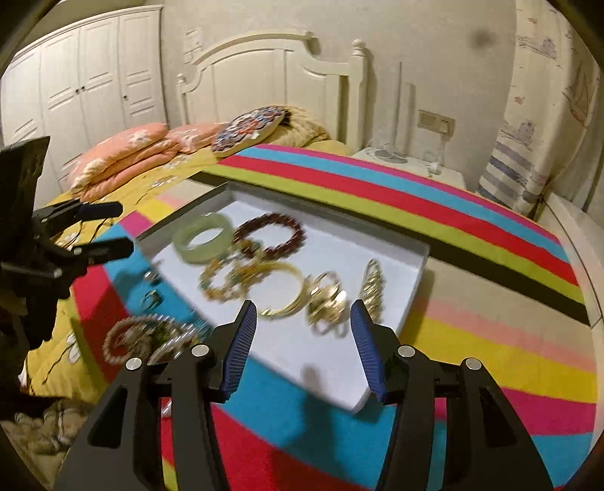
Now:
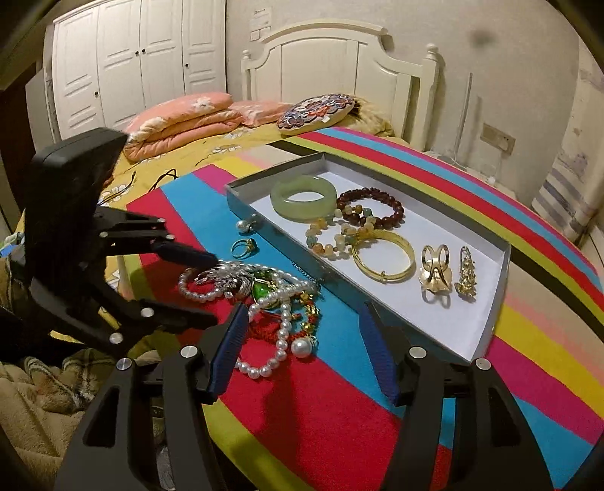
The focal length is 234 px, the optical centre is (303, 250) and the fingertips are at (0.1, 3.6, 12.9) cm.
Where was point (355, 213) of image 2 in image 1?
[246, 248]
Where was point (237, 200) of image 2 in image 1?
[142, 253]
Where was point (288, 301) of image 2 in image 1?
[182, 348]
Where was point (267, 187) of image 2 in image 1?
[171, 233]
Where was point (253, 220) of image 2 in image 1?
[157, 270]
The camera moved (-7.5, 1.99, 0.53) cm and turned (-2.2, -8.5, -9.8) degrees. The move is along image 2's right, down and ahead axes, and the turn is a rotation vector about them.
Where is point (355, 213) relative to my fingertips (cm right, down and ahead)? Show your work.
Same point in image 1: (246, 248)
Lens distortion: small
Without the rotation = (246, 248) rotated by (2.2, 8.5, 9.8) degrees = (283, 233)
Parallax in x = 283 - 355 = -72 px
Pixels from centre = 283 - 303 = -20 px
Depth = (focal length × move right - pixels from centre × move ahead) / parallax = (234 × (-7.5) - (-20) × 0.53) / (-72) = (-1755 - (-10.6)) / (-72) = -1744.4 / (-72) = 24.2 cm
Right of the camera ≈ 5.5 cm
Down from the camera ≈ -4.0 cm
From the fingertips = (right, down, depth) - fingertips = (5.5, -4.0, 24.2) - (0.1, 3.6, 12.9) = (5.4, -7.6, 11.3) cm
If I closed now, would that point be between the fingertips? no
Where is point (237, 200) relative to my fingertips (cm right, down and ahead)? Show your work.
Same point in image 1: (142, 253)
Lens distortion: too large to triangulate
Depth ≈ 23.5 cm
Right of the camera ≈ -7.0 cm
Down from the camera ≈ -5.3 cm
From the fingertips = (right, down, depth) - fingertips = (-7.0, -5.3, 23.5) - (0.1, 3.6, 12.9) = (-7.1, -8.9, 10.6) cm
If I closed now, would that point be between the fingertips? no
